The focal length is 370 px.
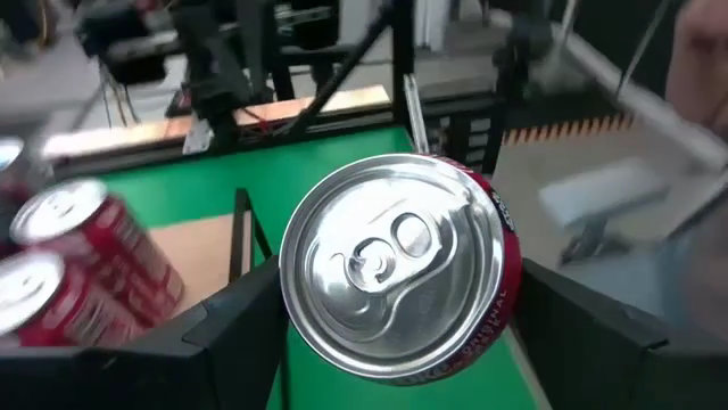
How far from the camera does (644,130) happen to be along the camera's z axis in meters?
2.288

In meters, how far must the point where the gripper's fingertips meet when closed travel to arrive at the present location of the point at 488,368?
0.376

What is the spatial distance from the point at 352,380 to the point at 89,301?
0.946ft

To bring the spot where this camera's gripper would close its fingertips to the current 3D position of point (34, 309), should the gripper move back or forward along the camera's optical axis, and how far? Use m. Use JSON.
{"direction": "forward", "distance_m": 0.081}

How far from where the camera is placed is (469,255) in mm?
80

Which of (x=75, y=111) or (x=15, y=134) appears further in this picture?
(x=75, y=111)

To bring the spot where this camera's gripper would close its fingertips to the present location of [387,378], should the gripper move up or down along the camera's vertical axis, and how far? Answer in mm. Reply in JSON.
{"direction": "down", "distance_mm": 18}

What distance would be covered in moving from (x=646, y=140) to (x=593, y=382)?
2740 millimetres

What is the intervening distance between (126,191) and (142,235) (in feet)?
1.579

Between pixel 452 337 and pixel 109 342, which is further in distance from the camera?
pixel 109 342

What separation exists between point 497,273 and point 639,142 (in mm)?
2705

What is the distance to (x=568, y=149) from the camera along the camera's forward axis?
2156 mm

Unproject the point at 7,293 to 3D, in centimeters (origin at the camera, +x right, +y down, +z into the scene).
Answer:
(-19.4, 4.6, 19.7)

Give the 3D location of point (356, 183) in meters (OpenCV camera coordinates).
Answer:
(-0.003, -0.006, 0.092)

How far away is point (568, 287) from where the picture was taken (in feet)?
0.271

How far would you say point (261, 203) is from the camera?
0.641 metres

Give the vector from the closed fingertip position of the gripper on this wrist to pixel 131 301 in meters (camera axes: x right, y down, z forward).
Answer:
(-0.180, 0.048, 0.154)

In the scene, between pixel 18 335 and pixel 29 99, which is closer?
pixel 18 335

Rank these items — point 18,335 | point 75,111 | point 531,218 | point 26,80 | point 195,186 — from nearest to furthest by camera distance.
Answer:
point 18,335, point 195,186, point 531,218, point 75,111, point 26,80

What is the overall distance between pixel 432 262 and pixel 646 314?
0.041 metres

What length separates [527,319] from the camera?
93 mm

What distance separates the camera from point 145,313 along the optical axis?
277 millimetres

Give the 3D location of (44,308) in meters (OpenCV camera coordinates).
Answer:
(-0.170, 0.052, 0.192)

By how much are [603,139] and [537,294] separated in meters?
2.594

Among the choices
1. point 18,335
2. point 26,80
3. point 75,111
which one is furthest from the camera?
point 26,80

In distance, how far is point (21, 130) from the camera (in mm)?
2442

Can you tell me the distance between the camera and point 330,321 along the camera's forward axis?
0.086 m
